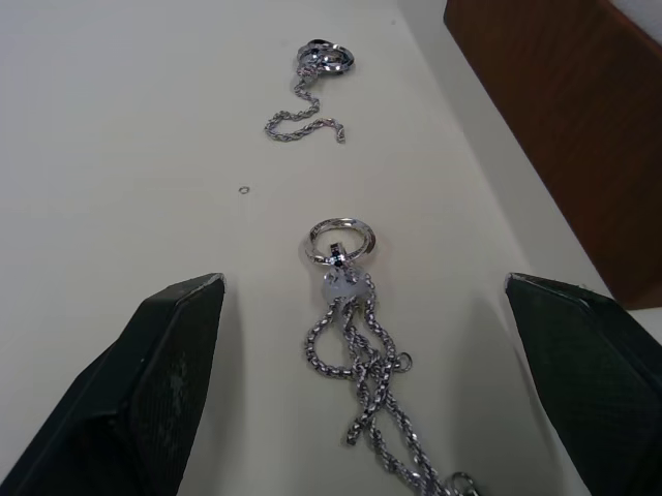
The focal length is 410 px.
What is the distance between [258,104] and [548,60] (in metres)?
0.105

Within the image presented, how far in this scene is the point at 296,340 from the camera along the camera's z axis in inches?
4.05

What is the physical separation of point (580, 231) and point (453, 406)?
0.226 ft

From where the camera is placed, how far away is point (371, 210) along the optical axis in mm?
129

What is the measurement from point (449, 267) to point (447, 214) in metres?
0.021

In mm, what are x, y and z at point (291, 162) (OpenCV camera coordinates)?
(-14, -29, 143)

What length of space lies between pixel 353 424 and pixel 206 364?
3.5 centimetres

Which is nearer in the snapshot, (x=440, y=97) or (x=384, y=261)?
(x=384, y=261)

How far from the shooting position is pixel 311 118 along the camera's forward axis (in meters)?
0.159

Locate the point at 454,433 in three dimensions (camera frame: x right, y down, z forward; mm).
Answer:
(28, 42, 90)

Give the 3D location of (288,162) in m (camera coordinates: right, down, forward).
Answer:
(-0.015, -0.029, 0.142)

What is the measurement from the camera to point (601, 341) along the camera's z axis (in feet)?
0.214

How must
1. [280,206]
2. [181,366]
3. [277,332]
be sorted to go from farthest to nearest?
[280,206] > [277,332] > [181,366]

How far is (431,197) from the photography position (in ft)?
0.439

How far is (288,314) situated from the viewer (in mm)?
107

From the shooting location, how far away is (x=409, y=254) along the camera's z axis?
119mm

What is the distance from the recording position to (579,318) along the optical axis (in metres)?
0.071

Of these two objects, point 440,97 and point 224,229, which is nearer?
point 224,229

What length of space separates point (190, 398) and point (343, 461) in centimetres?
3.6

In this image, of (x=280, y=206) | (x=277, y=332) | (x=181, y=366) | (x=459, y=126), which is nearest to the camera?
(x=181, y=366)

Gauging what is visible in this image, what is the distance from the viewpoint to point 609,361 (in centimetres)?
6.3

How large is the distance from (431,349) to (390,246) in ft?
0.108

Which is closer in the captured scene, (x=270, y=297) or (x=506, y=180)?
(x=270, y=297)
